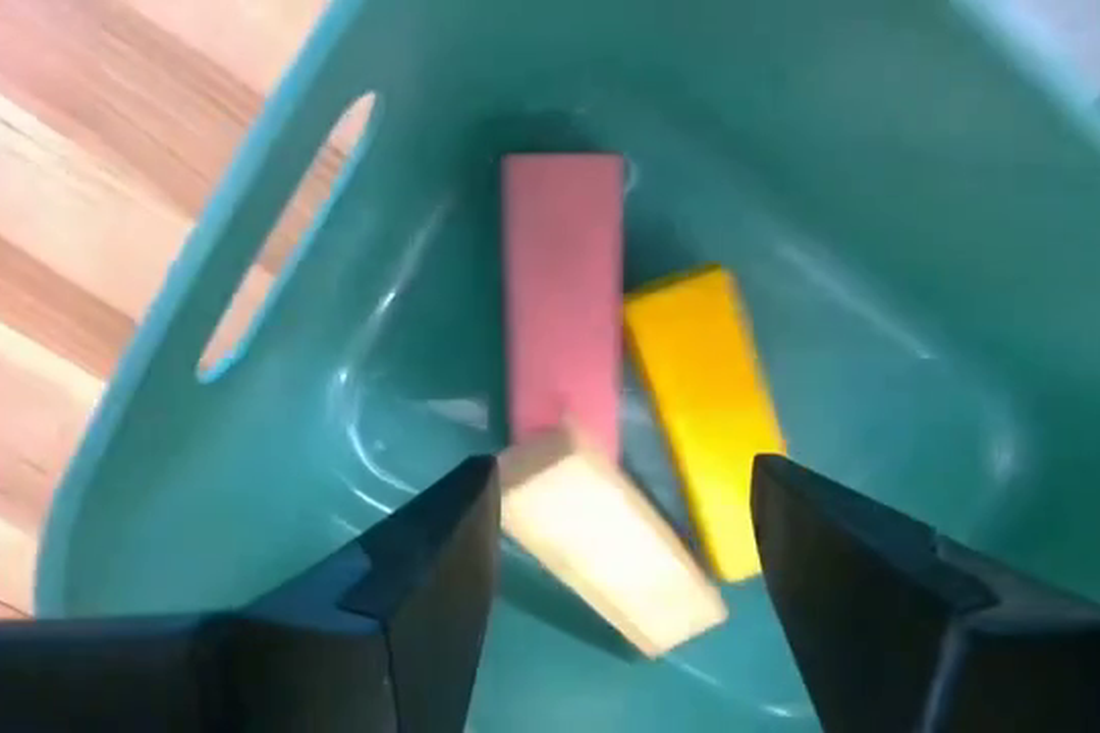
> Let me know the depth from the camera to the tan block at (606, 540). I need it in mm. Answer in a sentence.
The camera is separated from the tan block at (606, 540) by 138 mm.
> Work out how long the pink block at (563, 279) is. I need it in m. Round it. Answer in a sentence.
The actual length of the pink block at (563, 279) is close to 0.05 m.
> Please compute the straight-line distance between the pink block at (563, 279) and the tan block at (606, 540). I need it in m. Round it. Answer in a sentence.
The tan block at (606, 540) lies at a distance from the pink block at (563, 279) of about 0.05 m.
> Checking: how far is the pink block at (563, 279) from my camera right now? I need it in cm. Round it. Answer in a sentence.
The pink block at (563, 279) sits 13 cm from the camera.
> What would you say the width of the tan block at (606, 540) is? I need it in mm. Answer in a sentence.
For the tan block at (606, 540), the width is 25 mm.
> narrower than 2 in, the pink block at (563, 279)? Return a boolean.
true
